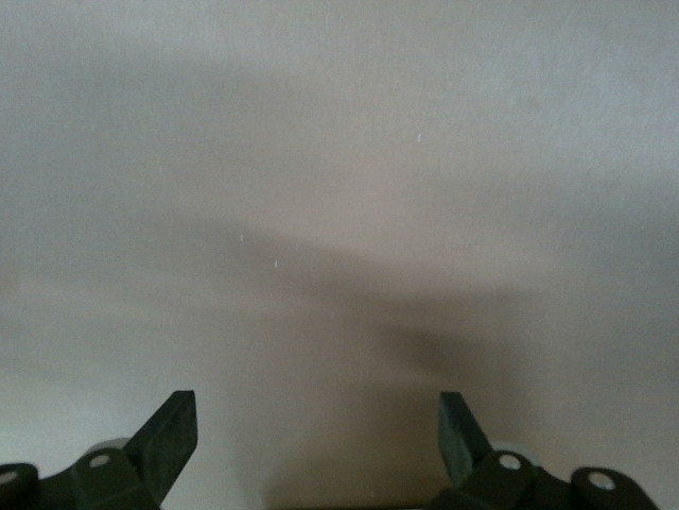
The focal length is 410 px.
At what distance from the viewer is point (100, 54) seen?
212 millimetres

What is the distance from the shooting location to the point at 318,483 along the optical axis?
0.317 metres

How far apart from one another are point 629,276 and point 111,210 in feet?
1.003

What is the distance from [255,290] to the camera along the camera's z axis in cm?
25.7

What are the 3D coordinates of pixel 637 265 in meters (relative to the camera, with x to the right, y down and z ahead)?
(0.167, 0.003, 0.231)

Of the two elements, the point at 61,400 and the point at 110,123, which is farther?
the point at 61,400

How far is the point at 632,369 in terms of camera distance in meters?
0.257

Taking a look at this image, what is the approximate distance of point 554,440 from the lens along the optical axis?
0.283m

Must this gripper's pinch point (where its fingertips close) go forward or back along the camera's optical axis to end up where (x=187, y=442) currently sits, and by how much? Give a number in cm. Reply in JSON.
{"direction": "back", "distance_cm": 2.0}

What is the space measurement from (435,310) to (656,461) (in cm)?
19.5

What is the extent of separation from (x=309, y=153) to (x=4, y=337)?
10.02 inches

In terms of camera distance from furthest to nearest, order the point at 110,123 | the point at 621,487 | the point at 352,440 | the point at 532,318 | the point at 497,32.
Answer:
1. the point at 352,440
2. the point at 532,318
3. the point at 110,123
4. the point at 497,32
5. the point at 621,487

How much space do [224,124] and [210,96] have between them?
0.016 meters

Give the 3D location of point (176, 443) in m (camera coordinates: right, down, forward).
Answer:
(-0.055, 0.061, 0.136)

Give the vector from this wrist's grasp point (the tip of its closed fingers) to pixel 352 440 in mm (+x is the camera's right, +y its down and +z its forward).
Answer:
(17, 69, 133)

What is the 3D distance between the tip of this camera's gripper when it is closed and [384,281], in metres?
0.103

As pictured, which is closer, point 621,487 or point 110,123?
point 621,487

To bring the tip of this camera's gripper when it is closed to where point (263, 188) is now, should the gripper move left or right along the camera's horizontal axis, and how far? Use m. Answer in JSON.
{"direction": "left", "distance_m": 0.034}

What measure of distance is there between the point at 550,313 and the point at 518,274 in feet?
0.112

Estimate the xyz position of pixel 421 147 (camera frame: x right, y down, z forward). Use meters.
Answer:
(0.042, -0.059, 0.217)

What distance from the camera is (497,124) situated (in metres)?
0.210

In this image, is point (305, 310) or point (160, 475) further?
point (305, 310)

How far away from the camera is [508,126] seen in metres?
0.210

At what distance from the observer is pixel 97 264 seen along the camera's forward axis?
0.259m

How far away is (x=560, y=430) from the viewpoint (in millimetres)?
279

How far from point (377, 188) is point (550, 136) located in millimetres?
92

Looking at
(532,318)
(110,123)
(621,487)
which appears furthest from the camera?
(532,318)
